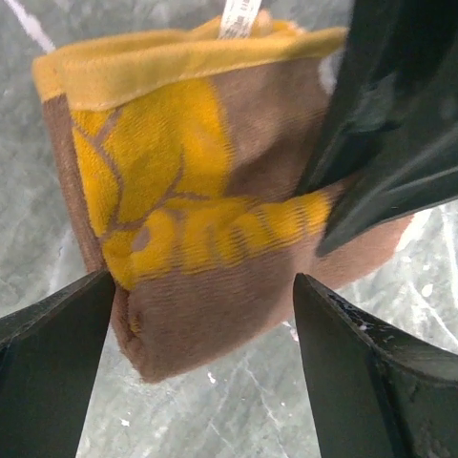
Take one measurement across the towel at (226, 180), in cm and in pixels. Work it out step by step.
Physical span ≈ 12.6 cm
Opposite edges: (177, 30), (274, 326)
Span in pixels = √((274 - 177)² + (326 - 30)²) = 311 px
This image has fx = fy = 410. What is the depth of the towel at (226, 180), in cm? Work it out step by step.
Depth = focal length · physical span / span in pixels = 410 · 12.6 / 311 = 16.6 cm
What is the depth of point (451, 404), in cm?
5.1
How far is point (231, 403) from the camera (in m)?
0.22
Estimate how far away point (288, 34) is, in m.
0.19
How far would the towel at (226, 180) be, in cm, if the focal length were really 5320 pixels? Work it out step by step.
Depth = focal length · physical span / span in pixels = 5320 · 12.6 / 311 = 215.5 cm
